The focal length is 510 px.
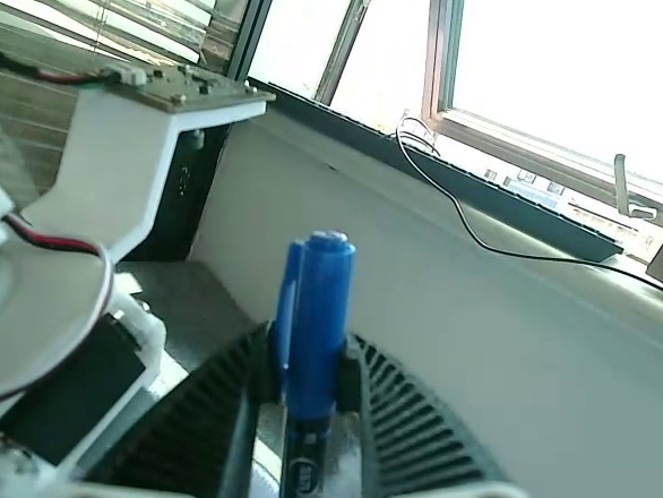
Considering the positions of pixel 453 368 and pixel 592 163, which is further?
pixel 592 163

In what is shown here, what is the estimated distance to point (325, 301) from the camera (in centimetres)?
11.1

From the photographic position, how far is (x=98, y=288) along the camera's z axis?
112mm

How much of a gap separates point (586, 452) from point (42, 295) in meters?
0.423

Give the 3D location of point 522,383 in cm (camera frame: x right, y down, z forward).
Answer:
(16.1, 11.3, 43.3)

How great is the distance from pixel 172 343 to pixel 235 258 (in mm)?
150

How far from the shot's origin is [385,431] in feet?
0.300

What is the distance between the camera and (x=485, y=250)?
17.00 inches

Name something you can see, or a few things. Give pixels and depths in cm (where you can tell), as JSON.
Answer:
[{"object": "black cable", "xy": [470, 230]}, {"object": "white wall", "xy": [491, 355], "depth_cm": 44.8}, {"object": "window", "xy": [558, 51]}]

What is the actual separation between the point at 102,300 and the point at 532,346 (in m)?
0.385

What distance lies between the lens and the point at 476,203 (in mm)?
425

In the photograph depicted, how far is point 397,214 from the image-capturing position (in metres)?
0.493

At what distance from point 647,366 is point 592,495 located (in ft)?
0.392

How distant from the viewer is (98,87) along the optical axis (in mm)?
123

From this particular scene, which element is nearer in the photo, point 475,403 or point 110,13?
point 475,403

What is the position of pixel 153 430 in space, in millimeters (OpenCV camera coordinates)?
(-31, 31, 89)

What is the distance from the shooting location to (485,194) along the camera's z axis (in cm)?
42.0

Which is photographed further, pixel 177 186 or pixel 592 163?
pixel 592 163
